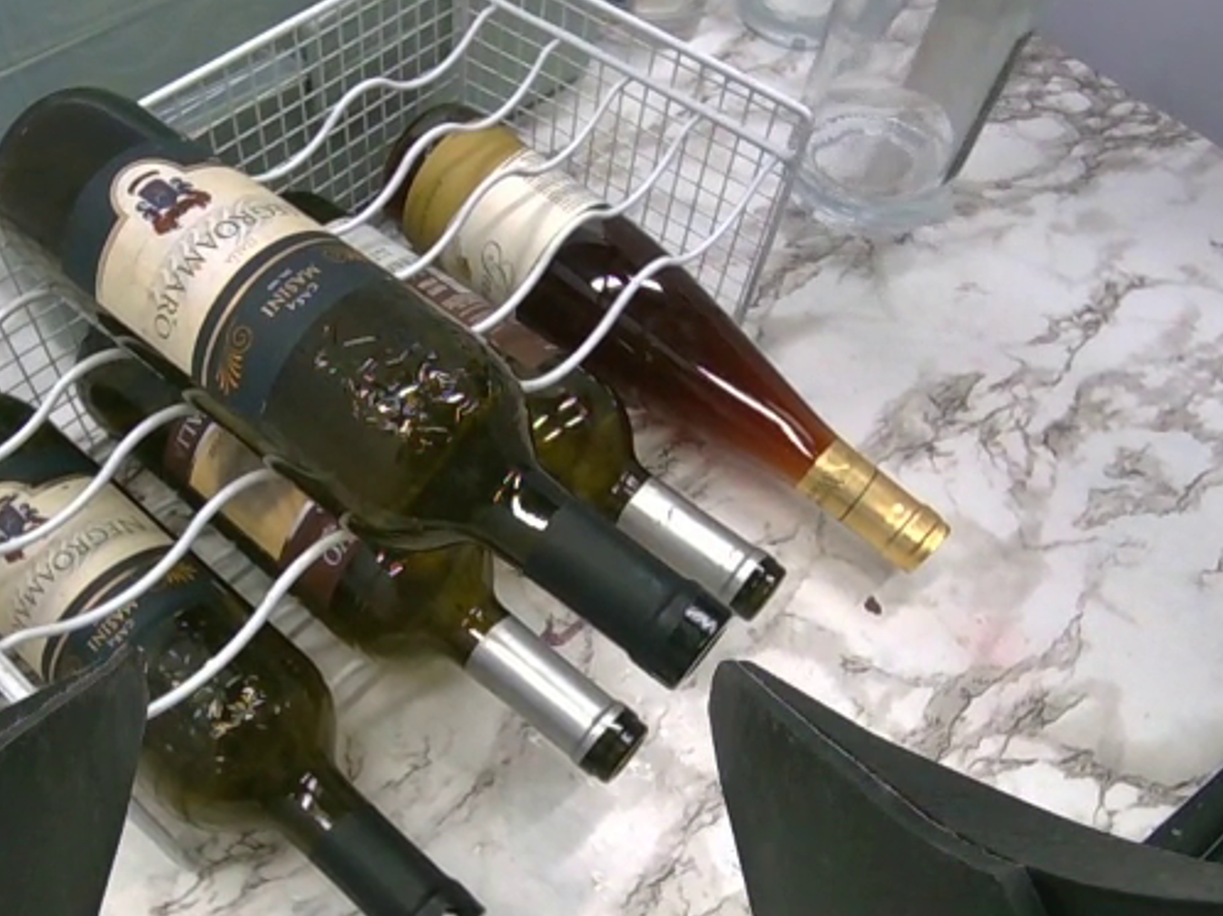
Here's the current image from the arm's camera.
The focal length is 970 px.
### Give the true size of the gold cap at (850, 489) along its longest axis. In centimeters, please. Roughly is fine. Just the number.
6

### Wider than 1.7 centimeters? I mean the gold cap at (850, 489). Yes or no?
Yes.

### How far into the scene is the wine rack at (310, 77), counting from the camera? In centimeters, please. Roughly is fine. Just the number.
44

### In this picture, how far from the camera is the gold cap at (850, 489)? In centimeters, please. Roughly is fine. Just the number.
42

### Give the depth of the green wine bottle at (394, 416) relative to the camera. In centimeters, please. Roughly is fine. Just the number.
28

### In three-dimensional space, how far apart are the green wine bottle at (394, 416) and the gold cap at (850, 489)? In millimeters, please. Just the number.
238

